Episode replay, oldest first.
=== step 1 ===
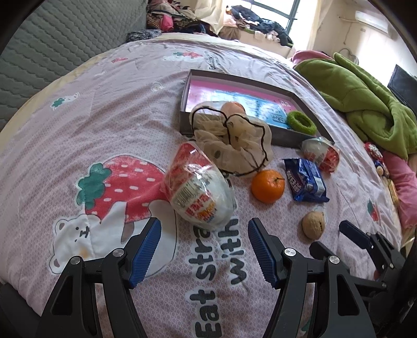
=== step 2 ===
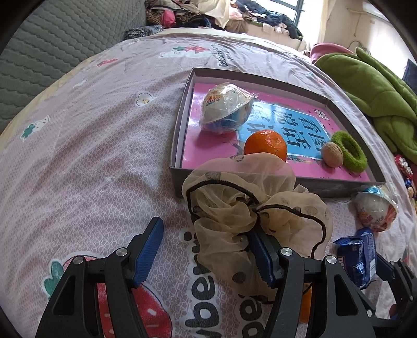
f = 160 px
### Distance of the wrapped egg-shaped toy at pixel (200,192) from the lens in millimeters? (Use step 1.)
117

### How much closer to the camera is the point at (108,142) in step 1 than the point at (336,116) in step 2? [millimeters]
43

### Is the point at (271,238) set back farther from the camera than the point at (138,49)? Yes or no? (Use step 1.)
No.

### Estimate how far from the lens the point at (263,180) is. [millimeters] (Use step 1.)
161

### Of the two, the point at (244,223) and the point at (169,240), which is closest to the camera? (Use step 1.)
point at (169,240)

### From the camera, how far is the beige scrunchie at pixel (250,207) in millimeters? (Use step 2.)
87

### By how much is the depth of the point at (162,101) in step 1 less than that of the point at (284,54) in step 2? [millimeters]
248

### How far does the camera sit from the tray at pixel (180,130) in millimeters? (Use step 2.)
142

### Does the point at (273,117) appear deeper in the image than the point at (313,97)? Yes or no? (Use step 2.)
No.

